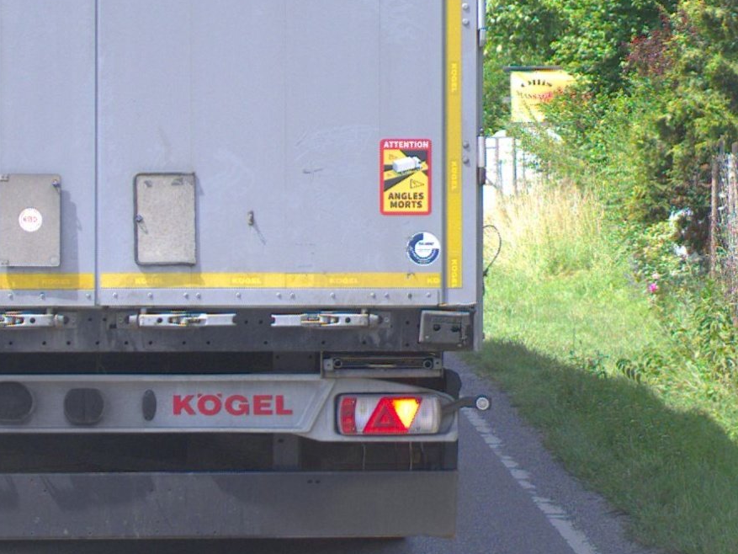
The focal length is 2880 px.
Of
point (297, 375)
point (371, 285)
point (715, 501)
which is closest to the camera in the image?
point (371, 285)

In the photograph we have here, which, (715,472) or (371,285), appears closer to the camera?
(371,285)

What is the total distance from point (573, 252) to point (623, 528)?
2670cm

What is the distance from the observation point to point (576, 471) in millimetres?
15464

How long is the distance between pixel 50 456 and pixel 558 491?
5010 mm

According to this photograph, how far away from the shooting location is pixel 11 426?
9521 millimetres

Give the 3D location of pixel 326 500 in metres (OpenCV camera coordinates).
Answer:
(-0.14, 0.73, 9.50)

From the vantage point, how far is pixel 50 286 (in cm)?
929

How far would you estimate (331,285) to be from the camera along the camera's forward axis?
30.6 ft

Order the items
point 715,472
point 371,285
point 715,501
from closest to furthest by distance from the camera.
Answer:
point 371,285 → point 715,501 → point 715,472

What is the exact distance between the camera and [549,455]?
1641 cm

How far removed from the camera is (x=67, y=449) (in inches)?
413

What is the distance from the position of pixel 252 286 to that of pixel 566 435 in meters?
8.19

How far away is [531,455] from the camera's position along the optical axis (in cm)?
1645

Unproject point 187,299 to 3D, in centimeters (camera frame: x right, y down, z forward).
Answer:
(-59, 7, 936)

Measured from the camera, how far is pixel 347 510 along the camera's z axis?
9496 mm

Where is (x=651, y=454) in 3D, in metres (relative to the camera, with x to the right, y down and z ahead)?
(1.46, 0.91, 14.90)

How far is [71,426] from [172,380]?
5.40 m

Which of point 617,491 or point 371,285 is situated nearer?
point 371,285

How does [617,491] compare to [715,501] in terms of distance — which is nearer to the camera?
[715,501]

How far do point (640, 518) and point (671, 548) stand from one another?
1261 millimetres

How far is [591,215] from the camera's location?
1580 inches

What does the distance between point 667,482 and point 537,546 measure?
181 centimetres
